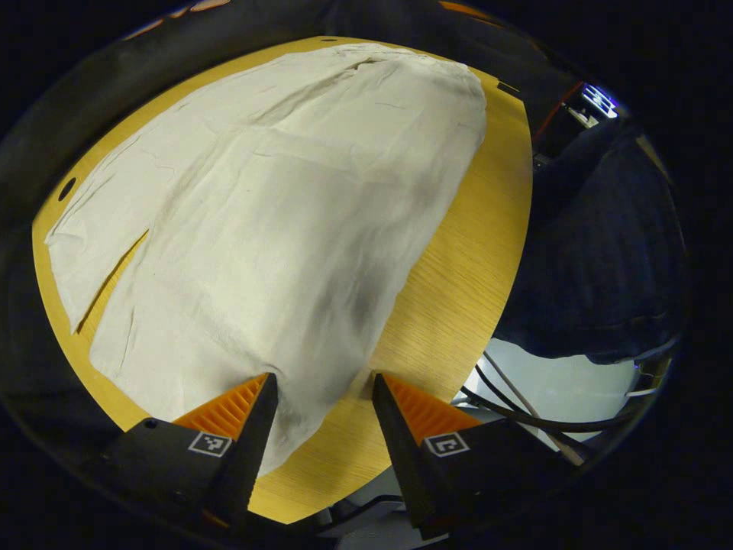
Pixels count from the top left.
For this image, determine the depth of the spot at <355, 399>. Report lengths in millimeters.
Answer: Its depth is about 137 mm.
How distant is the spot at <287, 264> from the spot at <404, 251> (millimeters)?
Answer: They're about 75 mm apart.
What depth does the camera see the spot at <287, 264> at (millimeters)?
Answer: It's about 145 mm away.
At what distance from the camera does the spot at <150, 326> appear (millimeters)?
Answer: Somewhere near 122 mm.
How far from the camera would you say the spot at <338, 234> is (millimeters)?
Answer: Close to 153 mm.
